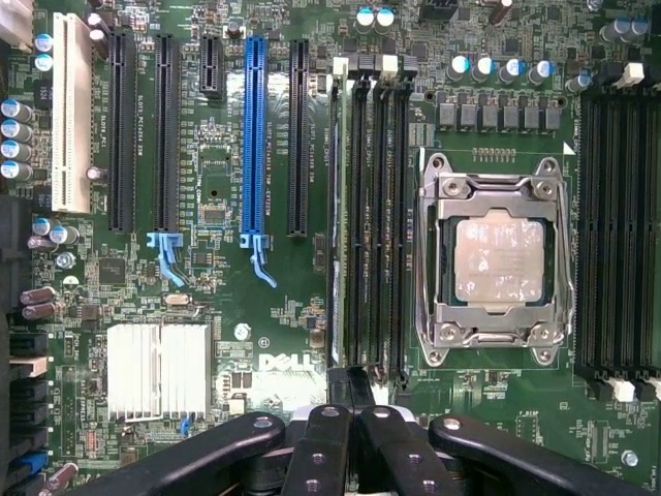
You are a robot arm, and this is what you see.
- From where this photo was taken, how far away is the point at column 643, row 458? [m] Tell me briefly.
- 0.206 m from the camera.
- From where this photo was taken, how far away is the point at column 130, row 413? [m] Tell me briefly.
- 0.184 m from the camera.
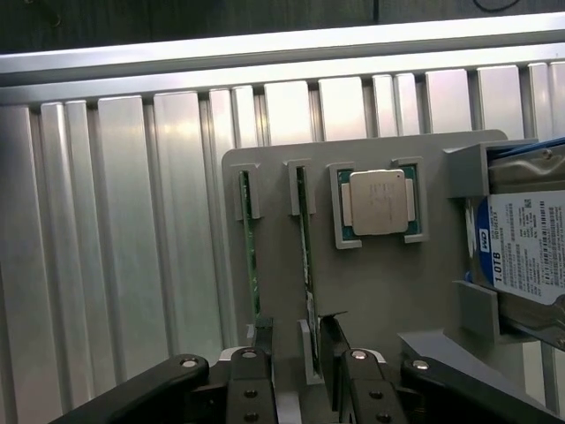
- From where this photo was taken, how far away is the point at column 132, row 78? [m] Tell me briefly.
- 0.248 m from the camera.
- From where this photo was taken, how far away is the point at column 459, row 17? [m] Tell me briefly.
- 1.133 m from the camera.
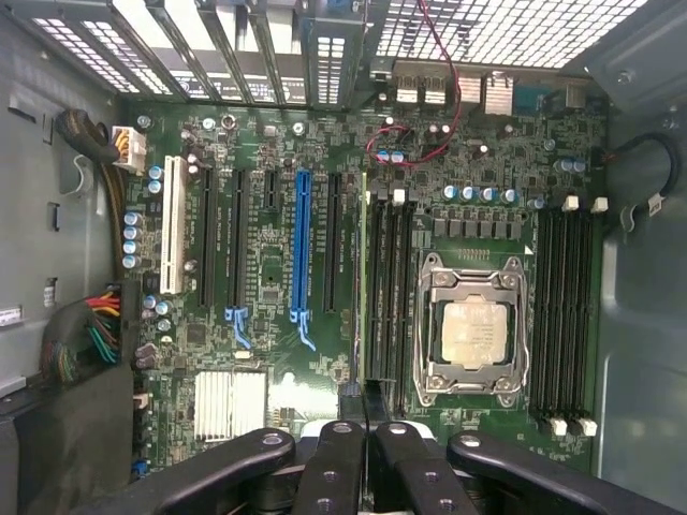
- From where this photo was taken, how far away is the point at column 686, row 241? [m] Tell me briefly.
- 0.228 m from the camera.
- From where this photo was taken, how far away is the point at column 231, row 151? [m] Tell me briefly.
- 0.277 m from the camera.
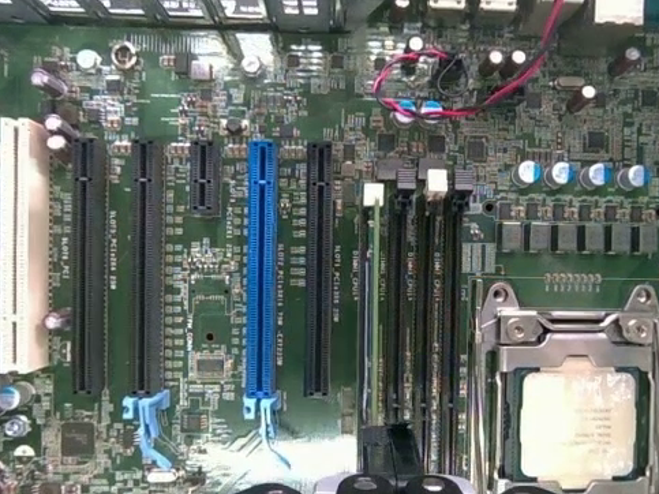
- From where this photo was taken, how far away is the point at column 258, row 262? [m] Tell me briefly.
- 0.193 m from the camera.
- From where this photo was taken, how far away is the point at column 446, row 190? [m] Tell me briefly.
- 0.179 m from the camera.
